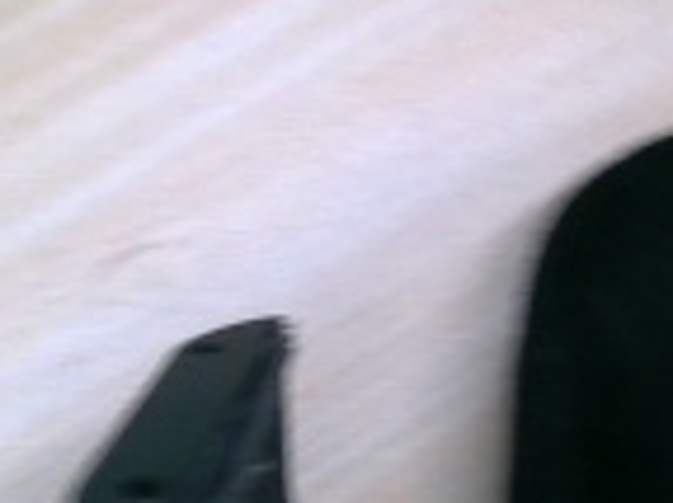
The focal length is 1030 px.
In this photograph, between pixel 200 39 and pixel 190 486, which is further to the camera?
pixel 200 39

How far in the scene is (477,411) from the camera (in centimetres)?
13.7

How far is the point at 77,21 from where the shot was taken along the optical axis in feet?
0.537

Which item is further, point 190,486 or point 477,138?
point 477,138

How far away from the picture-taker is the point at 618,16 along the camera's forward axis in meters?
0.169

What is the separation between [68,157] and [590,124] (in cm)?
7.8

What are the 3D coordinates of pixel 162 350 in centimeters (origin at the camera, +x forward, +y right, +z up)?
(14.0, -2.3, -1.3)

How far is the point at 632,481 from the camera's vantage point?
0.128m

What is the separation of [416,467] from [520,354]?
0.022 m

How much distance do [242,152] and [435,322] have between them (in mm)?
38

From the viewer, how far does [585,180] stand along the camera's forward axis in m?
0.153

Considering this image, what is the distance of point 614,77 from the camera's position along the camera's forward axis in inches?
6.42

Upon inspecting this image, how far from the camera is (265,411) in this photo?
0.093m

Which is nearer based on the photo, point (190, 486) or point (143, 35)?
point (190, 486)

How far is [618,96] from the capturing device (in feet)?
0.529

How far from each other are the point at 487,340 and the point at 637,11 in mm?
66

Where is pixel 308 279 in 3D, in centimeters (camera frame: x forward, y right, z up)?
(14.5, -0.4, -0.4)

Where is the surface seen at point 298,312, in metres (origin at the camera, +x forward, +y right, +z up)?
(0.143, -0.005, -0.009)

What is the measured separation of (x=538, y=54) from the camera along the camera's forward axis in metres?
0.165

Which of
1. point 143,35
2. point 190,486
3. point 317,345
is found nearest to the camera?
point 190,486

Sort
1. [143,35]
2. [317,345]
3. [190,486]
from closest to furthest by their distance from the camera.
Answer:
[190,486] < [317,345] < [143,35]

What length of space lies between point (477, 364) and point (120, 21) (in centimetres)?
7.6
